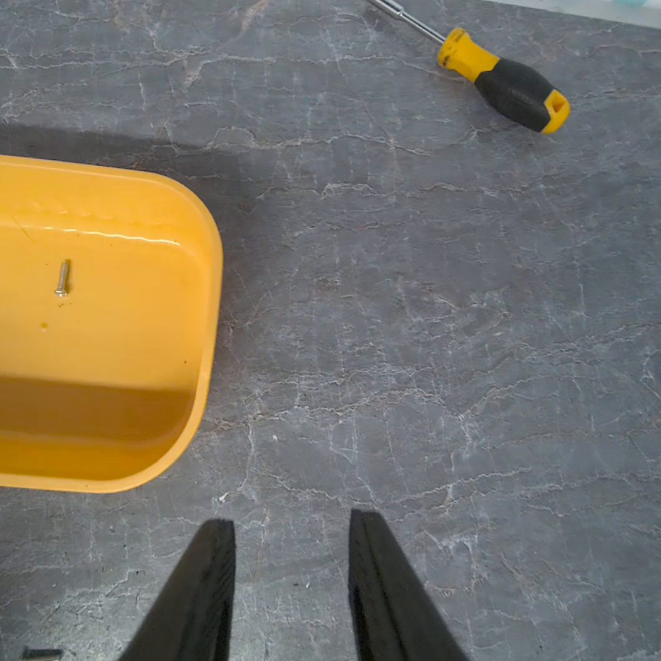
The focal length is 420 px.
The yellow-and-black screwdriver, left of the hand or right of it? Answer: right
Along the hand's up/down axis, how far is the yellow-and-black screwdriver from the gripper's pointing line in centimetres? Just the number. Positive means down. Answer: -8.4
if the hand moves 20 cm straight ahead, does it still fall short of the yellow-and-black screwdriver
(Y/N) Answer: Y.
